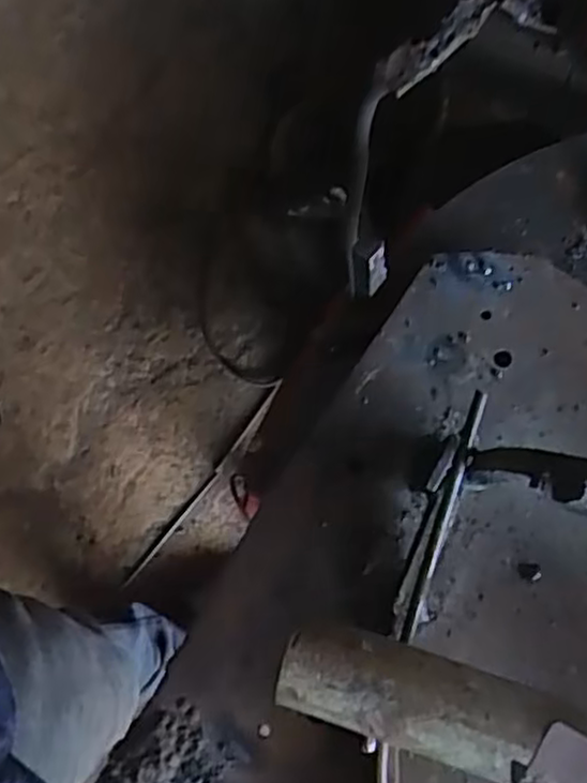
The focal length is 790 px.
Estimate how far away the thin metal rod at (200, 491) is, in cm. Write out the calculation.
Opposite edges: (281, 380), (126, 587)
Real size ~ 38.7 cm
Apparent size = sqrt((281 - 126)**2 + (587 - 380)**2) = 259 px
Distance = focal length * real size / apparent size = 790 * 38.7 / 259 = 118.0 cm
